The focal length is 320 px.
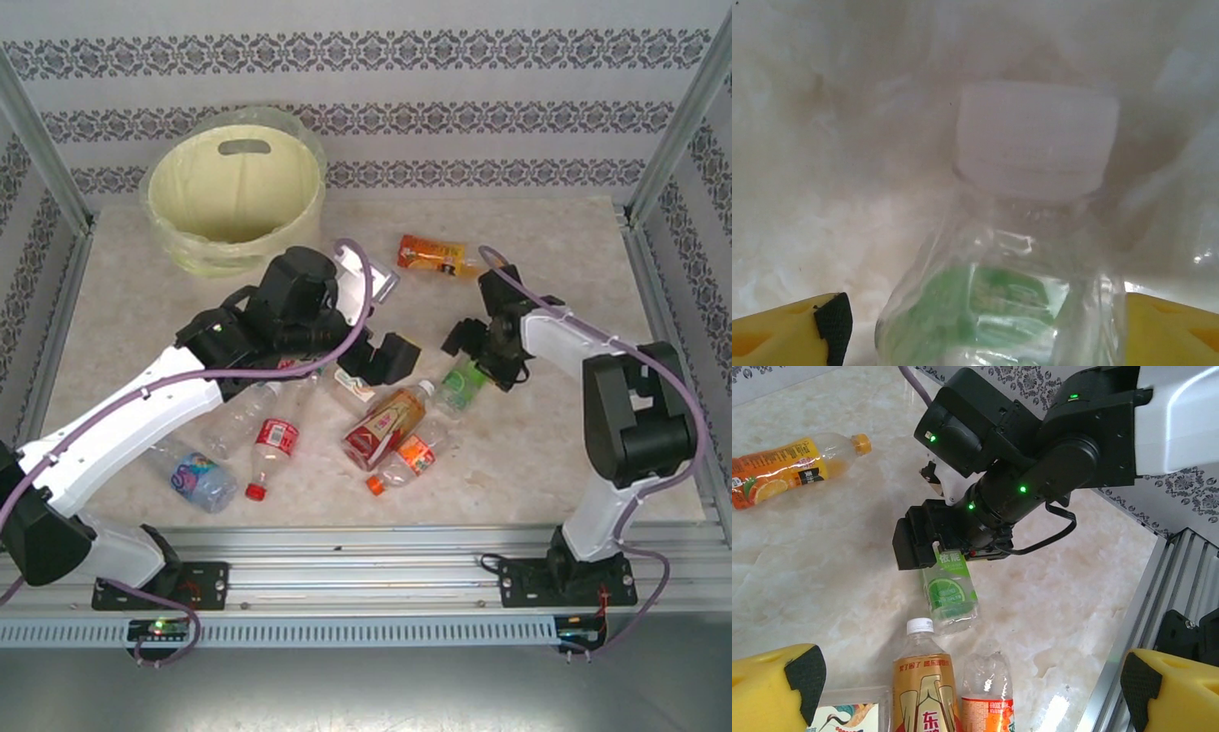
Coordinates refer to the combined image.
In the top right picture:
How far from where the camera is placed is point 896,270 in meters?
0.131

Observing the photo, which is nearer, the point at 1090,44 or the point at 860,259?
the point at 1090,44

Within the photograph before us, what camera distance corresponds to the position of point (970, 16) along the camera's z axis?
0.308 ft

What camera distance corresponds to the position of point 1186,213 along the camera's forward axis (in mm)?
90

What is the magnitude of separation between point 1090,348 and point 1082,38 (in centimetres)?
9.5

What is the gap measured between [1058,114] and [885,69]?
0.193ft

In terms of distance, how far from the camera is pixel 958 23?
95 millimetres

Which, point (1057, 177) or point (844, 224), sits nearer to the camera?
point (1057, 177)

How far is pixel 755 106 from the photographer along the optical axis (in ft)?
0.426

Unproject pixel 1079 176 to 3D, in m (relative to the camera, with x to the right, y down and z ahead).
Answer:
(0.031, -0.002, 0.097)

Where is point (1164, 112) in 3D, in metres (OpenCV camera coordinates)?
(0.051, -0.019, 0.085)

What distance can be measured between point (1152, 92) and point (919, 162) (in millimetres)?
75

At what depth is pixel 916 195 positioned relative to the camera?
4.63 inches

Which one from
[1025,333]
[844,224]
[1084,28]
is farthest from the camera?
[844,224]

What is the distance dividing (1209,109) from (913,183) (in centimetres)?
9.3

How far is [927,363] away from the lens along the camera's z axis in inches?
4.74

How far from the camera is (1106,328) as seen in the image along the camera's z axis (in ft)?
0.329
